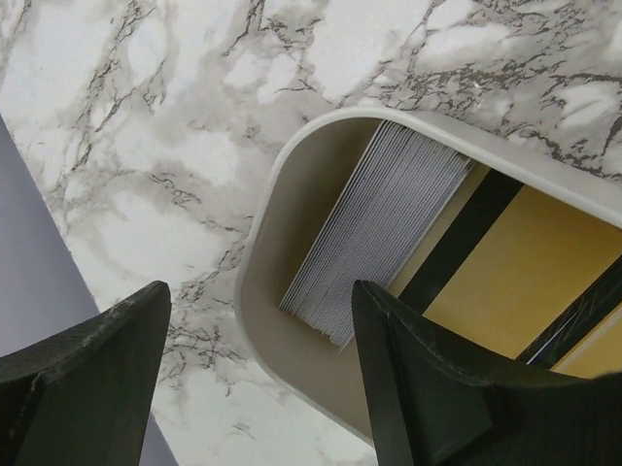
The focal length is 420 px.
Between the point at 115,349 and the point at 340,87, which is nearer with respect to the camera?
the point at 115,349

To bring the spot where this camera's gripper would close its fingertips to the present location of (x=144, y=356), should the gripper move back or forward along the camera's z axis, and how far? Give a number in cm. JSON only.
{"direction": "back", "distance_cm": 3.5}

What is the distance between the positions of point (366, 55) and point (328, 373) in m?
0.135

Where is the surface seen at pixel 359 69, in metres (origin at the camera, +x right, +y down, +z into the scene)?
(0.021, -0.073, 0.190)

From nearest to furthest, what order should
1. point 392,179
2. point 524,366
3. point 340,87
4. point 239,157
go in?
point 524,366 < point 392,179 < point 340,87 < point 239,157

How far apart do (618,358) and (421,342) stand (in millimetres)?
127

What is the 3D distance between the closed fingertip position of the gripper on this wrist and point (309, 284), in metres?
0.022

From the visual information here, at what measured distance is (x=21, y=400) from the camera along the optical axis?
59mm

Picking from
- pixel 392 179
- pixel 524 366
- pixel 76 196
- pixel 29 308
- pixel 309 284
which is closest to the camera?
pixel 524 366

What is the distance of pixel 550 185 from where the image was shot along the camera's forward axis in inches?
3.94

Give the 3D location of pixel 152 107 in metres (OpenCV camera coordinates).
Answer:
(-0.094, -0.074, 0.243)

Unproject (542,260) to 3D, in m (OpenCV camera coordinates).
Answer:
(0.090, 0.011, 0.169)

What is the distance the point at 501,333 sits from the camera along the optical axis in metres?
0.181

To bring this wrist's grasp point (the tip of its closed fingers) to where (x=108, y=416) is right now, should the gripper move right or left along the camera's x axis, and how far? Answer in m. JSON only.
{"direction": "left", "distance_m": 0.028}

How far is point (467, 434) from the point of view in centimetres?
6.3

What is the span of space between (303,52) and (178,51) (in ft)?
0.249

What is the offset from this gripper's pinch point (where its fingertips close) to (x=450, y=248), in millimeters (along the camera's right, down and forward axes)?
(74, -14, 28)

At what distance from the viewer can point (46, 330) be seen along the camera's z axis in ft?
1.057

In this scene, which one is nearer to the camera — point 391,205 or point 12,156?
point 391,205

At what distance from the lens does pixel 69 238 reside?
1.011 ft

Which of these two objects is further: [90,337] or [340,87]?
[340,87]

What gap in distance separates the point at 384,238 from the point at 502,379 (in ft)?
0.266

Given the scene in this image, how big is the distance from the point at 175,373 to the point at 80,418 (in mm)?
236

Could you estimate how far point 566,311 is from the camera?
0.172 m

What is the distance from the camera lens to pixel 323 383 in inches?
6.07

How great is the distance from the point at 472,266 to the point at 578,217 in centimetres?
4.1

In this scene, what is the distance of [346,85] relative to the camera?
19.4cm
